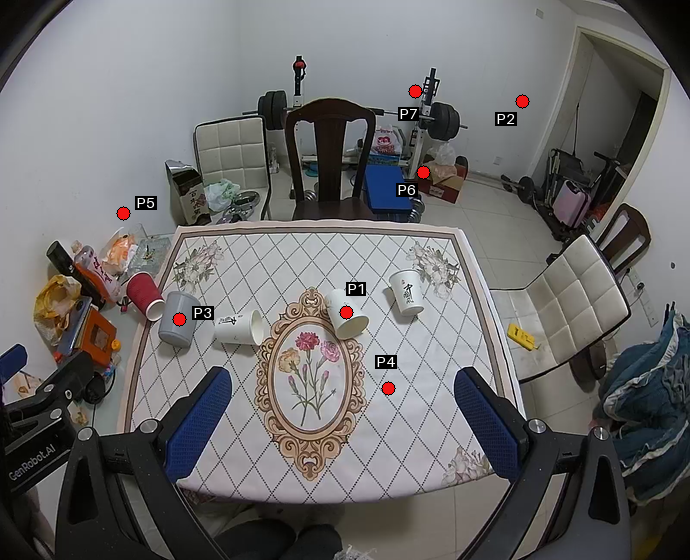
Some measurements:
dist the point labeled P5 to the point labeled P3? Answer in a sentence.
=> That's roughly 593 millimetres.
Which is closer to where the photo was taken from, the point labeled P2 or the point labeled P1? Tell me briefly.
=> Closer: the point labeled P1
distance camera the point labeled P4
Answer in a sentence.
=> Its depth is about 491 millimetres.
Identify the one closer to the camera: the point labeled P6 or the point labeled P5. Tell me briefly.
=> the point labeled P5
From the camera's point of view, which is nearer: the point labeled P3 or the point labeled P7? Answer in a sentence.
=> The point labeled P3 is the nearer one.
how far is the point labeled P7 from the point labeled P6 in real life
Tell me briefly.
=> Looks like 738 millimetres.
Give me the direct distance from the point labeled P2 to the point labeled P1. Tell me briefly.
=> Approximately 2719 millimetres.
